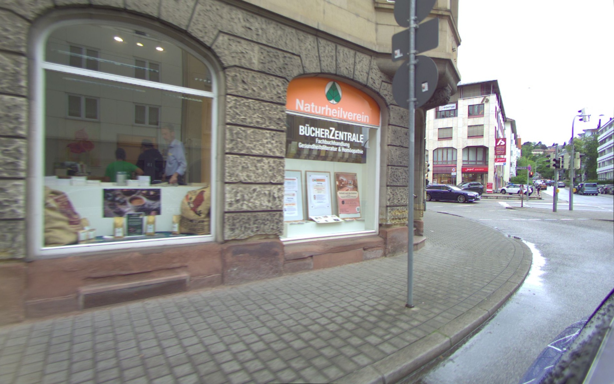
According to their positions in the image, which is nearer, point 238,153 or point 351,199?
point 238,153

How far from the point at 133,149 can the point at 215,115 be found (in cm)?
610

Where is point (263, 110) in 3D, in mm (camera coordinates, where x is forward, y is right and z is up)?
(4566, -574, 1080)

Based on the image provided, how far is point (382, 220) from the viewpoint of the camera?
6290mm

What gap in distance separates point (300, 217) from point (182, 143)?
7.56ft

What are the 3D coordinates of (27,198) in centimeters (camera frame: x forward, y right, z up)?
(314, -272, -9)

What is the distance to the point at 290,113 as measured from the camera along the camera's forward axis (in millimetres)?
5172

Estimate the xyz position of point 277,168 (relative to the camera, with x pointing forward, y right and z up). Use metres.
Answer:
(4.69, -0.37, 0.28)

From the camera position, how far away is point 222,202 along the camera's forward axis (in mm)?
4316

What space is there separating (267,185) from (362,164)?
2.80 m

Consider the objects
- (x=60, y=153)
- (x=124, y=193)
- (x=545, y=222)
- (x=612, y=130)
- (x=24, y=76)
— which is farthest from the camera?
(x=612, y=130)

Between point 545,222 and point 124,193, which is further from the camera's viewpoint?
point 545,222

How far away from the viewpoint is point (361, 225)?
6222 millimetres

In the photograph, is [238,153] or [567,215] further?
[567,215]

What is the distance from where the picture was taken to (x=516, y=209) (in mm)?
17430

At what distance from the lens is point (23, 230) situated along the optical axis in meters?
3.12

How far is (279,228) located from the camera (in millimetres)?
5556

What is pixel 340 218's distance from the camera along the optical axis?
598 cm

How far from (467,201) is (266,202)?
23935 mm

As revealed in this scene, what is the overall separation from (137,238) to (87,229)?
56 centimetres

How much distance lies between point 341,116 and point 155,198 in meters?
3.35

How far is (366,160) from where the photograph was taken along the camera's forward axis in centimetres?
675

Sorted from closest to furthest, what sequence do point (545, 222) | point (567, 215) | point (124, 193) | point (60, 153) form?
point (124, 193) < point (60, 153) < point (545, 222) < point (567, 215)
